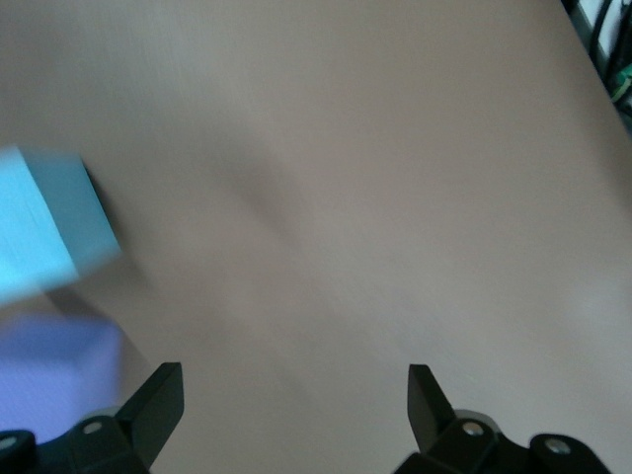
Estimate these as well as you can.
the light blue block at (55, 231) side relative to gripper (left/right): left
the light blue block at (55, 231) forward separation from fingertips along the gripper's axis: 0.03 metres
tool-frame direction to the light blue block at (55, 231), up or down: up
